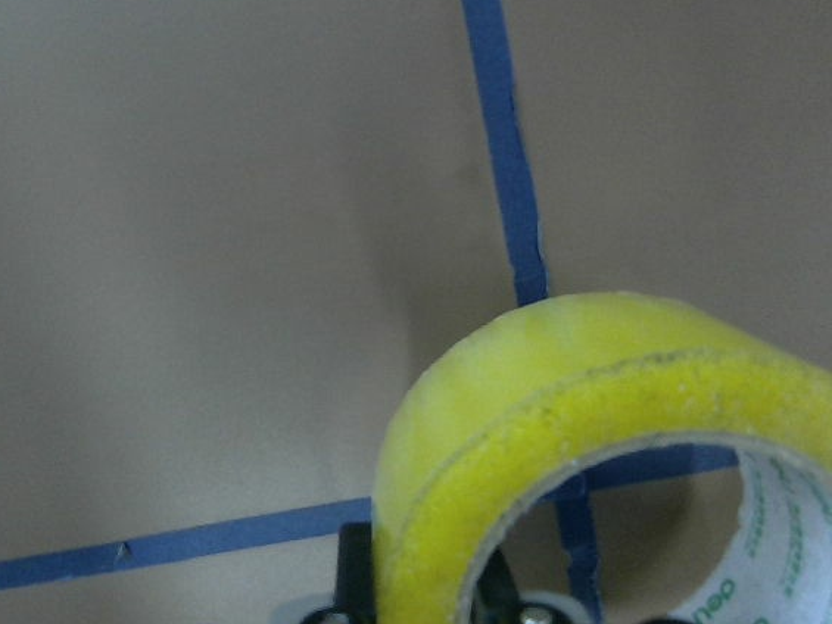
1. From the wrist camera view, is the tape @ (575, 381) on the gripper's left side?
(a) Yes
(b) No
b
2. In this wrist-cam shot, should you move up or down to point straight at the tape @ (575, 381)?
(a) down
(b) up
b
